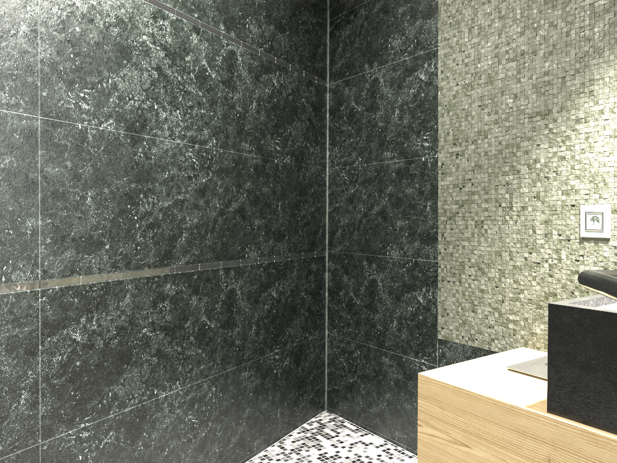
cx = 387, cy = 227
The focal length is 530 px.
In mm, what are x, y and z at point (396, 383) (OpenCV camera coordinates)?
(52, 890, 3003)

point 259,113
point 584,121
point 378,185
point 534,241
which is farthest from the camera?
point 378,185

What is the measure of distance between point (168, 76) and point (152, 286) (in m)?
0.90

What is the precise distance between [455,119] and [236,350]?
1624 mm

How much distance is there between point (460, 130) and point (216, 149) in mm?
1198

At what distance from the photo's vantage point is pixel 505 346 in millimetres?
2416

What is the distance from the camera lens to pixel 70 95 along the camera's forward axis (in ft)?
6.11

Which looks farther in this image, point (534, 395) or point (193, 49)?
point (193, 49)

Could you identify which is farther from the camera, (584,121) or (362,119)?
(362,119)

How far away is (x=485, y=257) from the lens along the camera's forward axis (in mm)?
2508

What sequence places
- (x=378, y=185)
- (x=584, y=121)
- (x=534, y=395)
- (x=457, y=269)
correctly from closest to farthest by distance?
(x=534, y=395) < (x=584, y=121) < (x=457, y=269) < (x=378, y=185)

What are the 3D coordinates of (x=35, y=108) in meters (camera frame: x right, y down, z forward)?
(-1.17, -0.40, 1.75)

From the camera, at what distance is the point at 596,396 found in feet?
4.69

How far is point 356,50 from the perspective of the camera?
328 centimetres

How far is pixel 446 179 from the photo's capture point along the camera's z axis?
2.70 meters

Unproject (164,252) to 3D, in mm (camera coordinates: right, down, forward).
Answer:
(-956, 106, 2261)

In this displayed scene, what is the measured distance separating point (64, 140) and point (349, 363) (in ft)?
6.92

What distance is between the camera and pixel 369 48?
3.18 metres

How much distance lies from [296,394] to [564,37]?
2459 millimetres

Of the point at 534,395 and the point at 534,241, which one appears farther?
the point at 534,241

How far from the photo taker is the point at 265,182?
291 centimetres

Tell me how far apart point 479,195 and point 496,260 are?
32cm

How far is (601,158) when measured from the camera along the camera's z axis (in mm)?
2060
